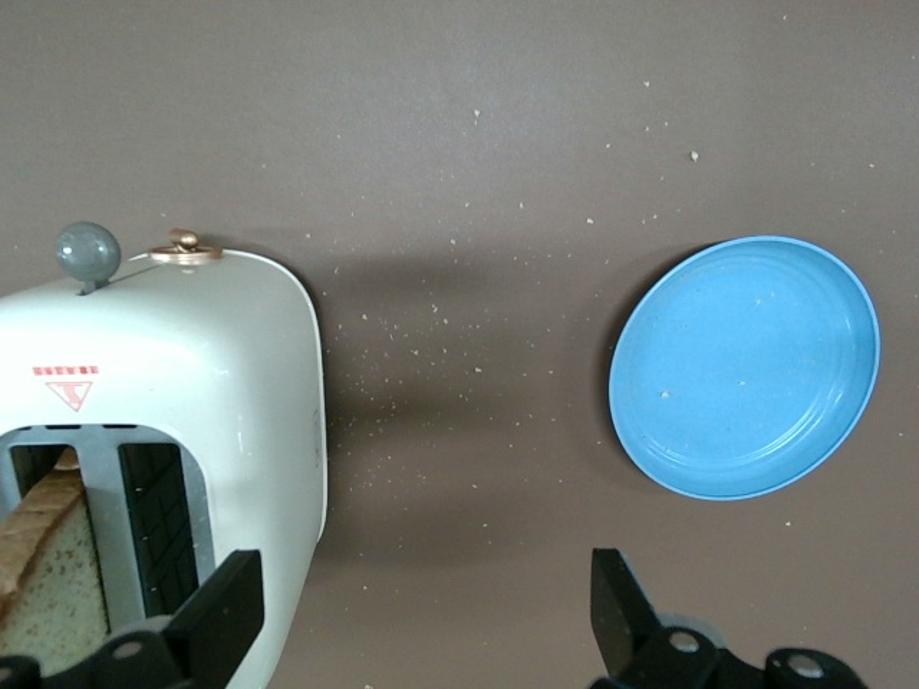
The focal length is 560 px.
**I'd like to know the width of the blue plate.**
approx. 19.7 centimeters

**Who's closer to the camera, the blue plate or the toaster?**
the toaster

